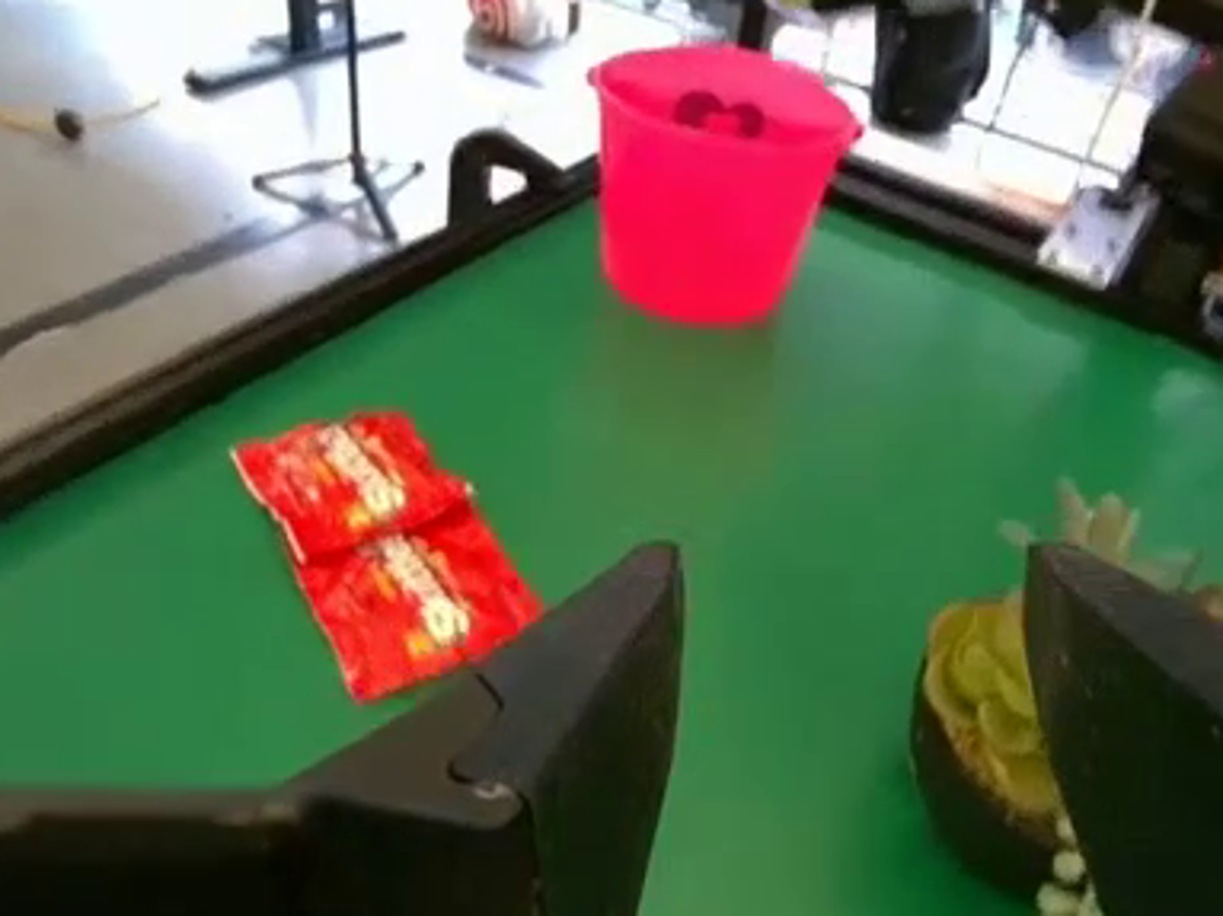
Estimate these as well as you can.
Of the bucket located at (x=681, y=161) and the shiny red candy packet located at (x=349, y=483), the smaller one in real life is the shiny red candy packet.
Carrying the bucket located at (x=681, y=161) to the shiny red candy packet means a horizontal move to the left in the frame.
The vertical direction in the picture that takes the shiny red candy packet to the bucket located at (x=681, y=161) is up.
